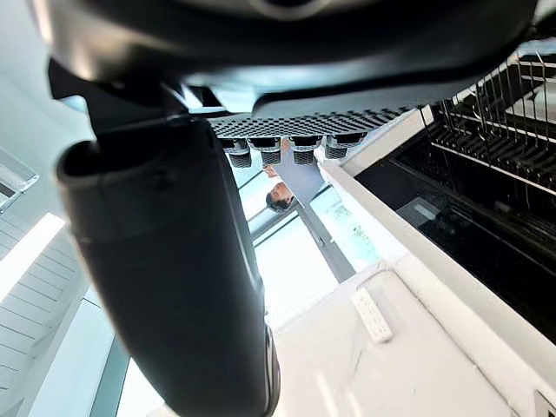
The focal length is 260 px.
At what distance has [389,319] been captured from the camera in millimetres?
963

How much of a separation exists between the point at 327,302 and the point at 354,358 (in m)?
0.262

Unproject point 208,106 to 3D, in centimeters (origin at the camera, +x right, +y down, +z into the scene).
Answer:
(-1.7, -2.5, 6.1)

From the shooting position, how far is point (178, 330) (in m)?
0.057

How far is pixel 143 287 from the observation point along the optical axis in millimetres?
52

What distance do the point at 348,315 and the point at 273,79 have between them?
1145mm

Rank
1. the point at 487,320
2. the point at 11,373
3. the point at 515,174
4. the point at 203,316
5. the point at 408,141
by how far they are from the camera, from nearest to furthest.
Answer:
the point at 203,316, the point at 487,320, the point at 515,174, the point at 408,141, the point at 11,373

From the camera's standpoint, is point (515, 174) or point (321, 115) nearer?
point (321, 115)

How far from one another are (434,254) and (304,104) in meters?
0.465

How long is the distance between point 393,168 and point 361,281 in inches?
23.59

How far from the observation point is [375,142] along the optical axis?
2.690ft

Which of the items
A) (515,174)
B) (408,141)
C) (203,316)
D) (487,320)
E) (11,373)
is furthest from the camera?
(11,373)

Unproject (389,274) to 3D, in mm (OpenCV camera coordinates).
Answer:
(440, 261, 1081)

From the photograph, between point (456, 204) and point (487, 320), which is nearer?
point (487, 320)

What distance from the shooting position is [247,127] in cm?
8.2

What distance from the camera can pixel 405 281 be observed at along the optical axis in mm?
1005

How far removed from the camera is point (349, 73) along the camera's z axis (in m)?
0.049

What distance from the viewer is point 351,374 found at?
3.001 ft

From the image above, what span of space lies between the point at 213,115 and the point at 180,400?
73 mm

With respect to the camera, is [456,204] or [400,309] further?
[400,309]

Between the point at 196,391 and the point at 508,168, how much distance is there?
2.218ft

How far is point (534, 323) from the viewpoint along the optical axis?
0.324m

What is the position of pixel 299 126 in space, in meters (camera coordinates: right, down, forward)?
(0.005, -0.027, 0.083)
